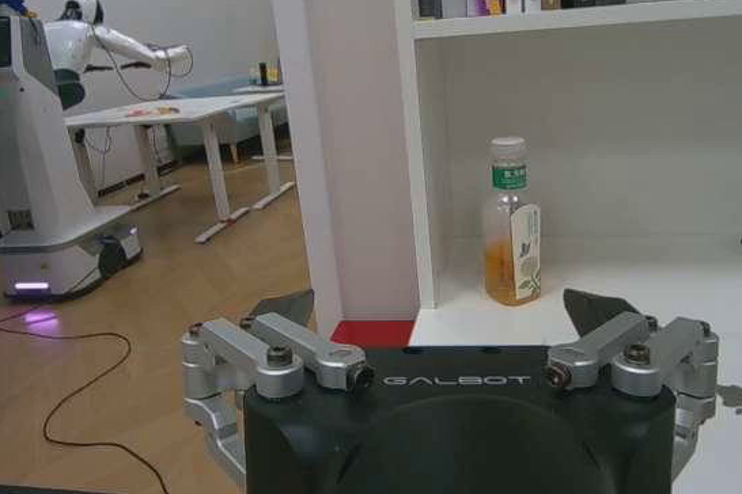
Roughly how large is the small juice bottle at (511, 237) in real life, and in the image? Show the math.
Physical size ≈ 19.9 cm
Opposite edges: (507, 137), (515, 304)
Size in the image = √((515 − 507)² + (304 − 137)²) = 167 px
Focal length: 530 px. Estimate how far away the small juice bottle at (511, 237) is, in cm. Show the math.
Depth = focal length × physical size / size in the image = 530 × 19.9 / 167 = 63.2 cm
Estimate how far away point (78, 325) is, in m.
2.21
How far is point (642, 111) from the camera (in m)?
0.77
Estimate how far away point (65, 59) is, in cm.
256.3
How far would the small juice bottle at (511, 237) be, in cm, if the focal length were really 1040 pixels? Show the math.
Depth = focal length × physical size / size in the image = 1040 × 19.9 / 167 = 123.9 cm
